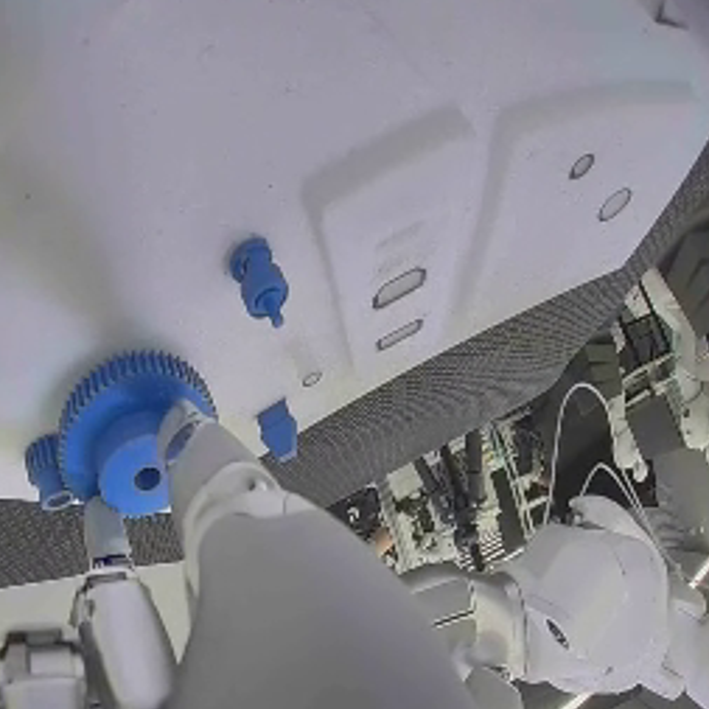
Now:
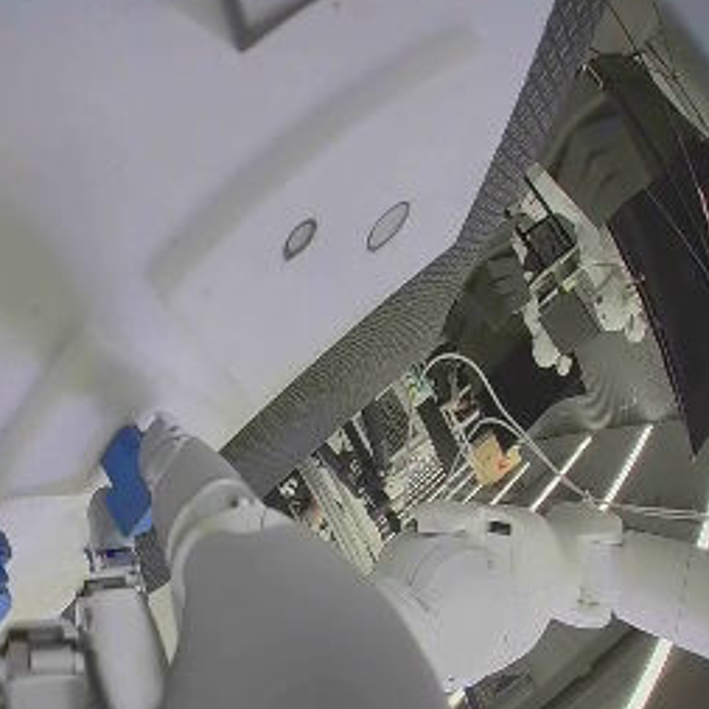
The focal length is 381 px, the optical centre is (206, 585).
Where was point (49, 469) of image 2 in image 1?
[339, 243]
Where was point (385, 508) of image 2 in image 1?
[472, 541]
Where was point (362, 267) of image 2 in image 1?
[582, 234]
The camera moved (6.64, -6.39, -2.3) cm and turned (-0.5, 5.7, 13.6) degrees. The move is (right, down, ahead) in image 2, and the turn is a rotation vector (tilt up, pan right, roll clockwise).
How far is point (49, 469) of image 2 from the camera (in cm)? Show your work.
In image 1: (339, 243)
Lens distortion: too large to triangulate
Estimated depth ≈ 12.5 cm
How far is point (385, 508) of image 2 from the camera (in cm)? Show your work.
In image 1: (472, 541)
Lens distortion: too large to triangulate
Estimated depth ≈ 69.4 cm
